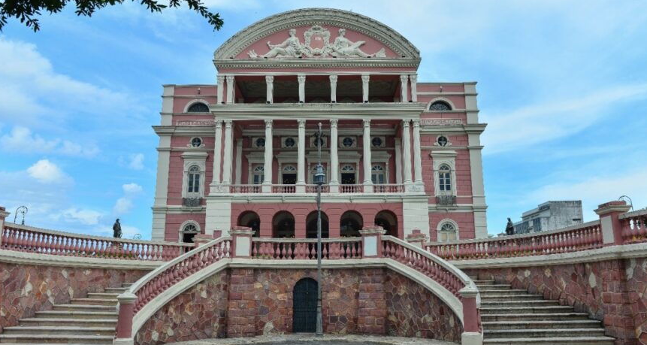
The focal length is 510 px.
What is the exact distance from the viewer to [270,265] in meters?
15.6

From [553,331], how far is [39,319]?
12.3 m

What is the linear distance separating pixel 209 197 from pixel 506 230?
51.8 ft

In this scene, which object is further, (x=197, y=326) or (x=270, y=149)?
(x=270, y=149)

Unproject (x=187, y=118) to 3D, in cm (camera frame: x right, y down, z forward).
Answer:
(-860, -342, 3250)

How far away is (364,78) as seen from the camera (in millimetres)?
30403

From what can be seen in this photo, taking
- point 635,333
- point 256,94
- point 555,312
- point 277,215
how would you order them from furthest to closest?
1. point 256,94
2. point 277,215
3. point 555,312
4. point 635,333

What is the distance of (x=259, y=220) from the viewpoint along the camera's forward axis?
29.0 metres

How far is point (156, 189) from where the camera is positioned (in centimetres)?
3121

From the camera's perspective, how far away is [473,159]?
1251 inches

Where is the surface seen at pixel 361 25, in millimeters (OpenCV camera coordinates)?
(2267, -8850, 31077)

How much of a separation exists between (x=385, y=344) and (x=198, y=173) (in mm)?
21280

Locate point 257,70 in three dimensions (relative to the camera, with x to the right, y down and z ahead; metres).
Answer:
(-3.93, -6.07, 30.54)

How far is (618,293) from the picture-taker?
10944 millimetres

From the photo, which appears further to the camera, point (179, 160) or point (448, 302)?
point (179, 160)

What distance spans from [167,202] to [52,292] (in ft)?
57.2

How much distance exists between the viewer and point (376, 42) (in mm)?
31252

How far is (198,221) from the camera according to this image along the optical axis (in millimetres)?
30658

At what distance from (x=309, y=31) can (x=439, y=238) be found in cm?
1468

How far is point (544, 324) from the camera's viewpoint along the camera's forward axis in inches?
472

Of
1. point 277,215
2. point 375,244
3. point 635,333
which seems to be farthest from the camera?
point 277,215

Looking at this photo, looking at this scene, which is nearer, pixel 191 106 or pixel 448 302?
pixel 448 302

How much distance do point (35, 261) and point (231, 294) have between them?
5271mm
